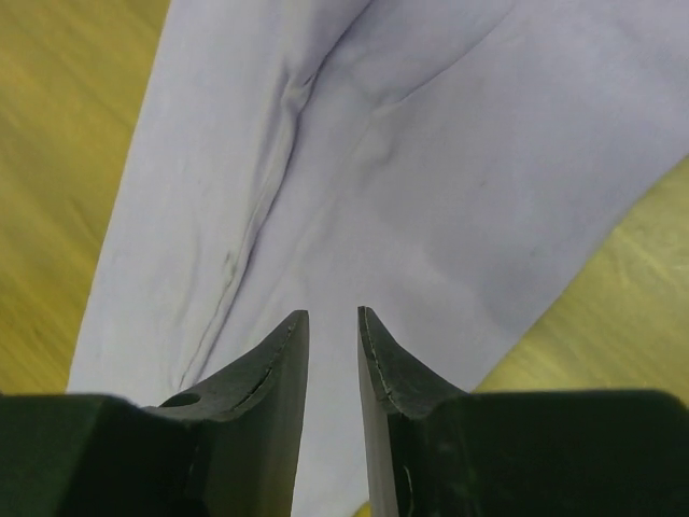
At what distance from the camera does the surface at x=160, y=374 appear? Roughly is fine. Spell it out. twelve inches
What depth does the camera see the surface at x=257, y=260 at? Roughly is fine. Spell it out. ten inches
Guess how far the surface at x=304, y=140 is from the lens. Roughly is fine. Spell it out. nine inches
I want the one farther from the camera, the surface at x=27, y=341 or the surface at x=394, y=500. the surface at x=27, y=341
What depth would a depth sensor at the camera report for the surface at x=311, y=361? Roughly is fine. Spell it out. ten inches
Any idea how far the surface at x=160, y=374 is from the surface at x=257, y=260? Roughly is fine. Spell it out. five inches
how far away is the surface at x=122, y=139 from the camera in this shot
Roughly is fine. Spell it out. eleven inches
